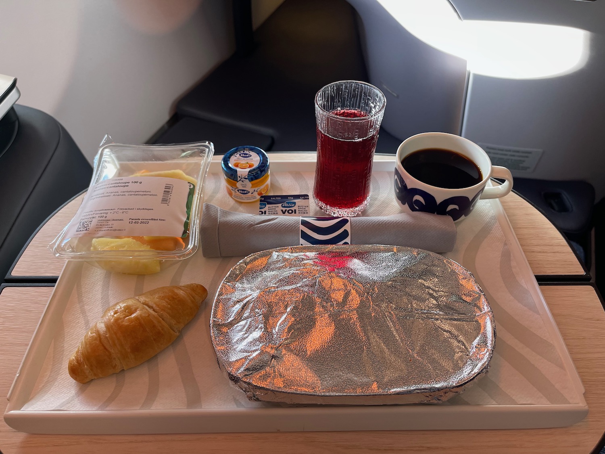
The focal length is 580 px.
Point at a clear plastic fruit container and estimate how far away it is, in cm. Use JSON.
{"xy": [139, 208], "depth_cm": 42.5}
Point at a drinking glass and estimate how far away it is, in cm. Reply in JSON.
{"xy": [345, 145], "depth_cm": 42.9}
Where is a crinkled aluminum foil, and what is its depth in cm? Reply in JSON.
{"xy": [351, 325], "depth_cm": 36.8}
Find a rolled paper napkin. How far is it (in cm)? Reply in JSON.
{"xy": [288, 232], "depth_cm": 42.8}
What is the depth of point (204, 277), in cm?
42.9
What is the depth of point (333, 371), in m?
0.35
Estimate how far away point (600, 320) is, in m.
0.41
